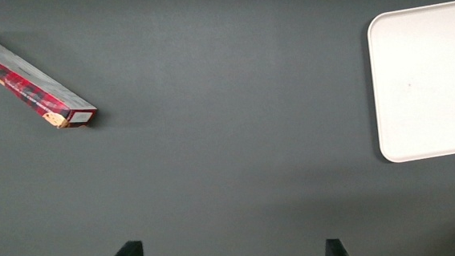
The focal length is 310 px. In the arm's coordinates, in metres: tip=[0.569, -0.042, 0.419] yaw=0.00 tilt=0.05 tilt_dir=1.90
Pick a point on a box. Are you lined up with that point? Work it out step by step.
Box: at (64, 109)
Where the gripper would land: (250, 143)
Offset right in the picture ≈ -0.283 m
Offset up in the picture ≈ 0.065 m
Picture right, in the arm's axes = (cos(yaw), sin(yaw)) = (cos(0.00), sin(0.00)) = (1.000, 0.000)
Picture up, in the arm's axes = (-sin(yaw), cos(yaw)) = (0.000, 1.000)
Move = offset right × picture right + offset up × picture up = -0.283 × (1.000, 0.000) + 0.065 × (0.000, 1.000) = (-0.283, 0.065) m
Goal = tip + move = (0.569, -0.042) + (-0.283, 0.065) = (0.286, 0.023) m
Length of the move = √((-0.283)² + 0.065²) = 0.290 m
Lined up (within 0.02 m)? 0.290 ≥ 0.02, so no
